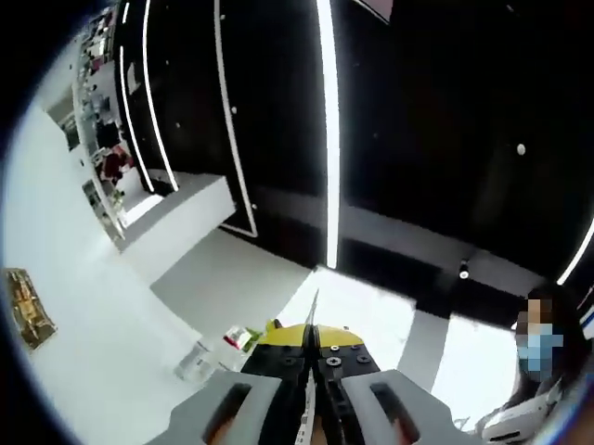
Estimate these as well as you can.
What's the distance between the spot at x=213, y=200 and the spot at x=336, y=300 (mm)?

roughly 2373mm

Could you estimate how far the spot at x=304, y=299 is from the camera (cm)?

Maybe 263.4cm.

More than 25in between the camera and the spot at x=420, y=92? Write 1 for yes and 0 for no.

1

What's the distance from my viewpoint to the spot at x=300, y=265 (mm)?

Somewhere near 3114mm.

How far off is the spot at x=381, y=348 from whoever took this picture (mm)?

Somewhere near 2035mm.

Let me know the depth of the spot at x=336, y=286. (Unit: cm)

Its depth is about 279.2cm.

